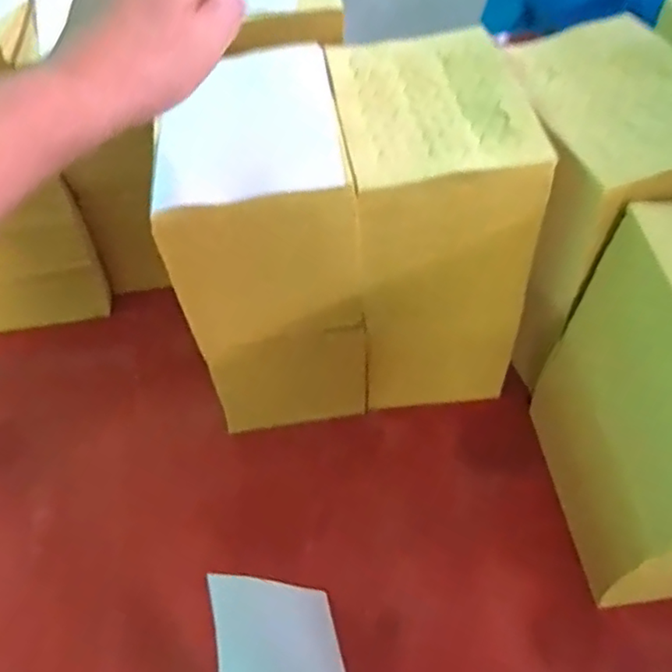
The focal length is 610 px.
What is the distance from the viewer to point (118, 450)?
51.5 cm

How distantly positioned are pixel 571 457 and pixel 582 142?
0.734 ft

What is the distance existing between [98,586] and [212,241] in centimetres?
28.1

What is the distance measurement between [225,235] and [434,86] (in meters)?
0.178

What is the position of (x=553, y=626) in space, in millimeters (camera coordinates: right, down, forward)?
(151, 202, 422)

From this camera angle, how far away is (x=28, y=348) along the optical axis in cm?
56.9

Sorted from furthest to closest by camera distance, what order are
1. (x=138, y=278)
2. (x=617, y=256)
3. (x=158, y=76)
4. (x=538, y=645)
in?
(x=138, y=278) → (x=538, y=645) → (x=617, y=256) → (x=158, y=76)

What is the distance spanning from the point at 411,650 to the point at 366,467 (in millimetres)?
135

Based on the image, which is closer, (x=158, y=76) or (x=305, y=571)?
(x=158, y=76)

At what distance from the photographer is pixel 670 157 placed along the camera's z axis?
14.25 inches

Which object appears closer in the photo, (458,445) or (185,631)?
(185,631)

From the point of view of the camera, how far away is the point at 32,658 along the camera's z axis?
0.426 meters

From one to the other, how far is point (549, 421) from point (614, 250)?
6.37 inches

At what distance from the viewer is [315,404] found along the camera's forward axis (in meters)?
0.499

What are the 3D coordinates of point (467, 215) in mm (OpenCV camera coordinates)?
(80, -73, 369)

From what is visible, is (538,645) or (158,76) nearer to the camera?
(158,76)

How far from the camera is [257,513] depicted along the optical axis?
0.477 m

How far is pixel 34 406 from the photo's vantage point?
537mm

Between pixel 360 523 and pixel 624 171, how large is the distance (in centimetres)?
30.2

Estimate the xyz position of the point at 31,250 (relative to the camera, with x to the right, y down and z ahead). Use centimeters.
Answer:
(-25.9, -7.3, 51.6)

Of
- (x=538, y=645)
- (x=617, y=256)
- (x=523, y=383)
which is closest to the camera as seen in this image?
(x=617, y=256)

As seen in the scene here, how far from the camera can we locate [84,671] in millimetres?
419

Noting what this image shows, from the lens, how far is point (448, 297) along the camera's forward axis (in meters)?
0.419
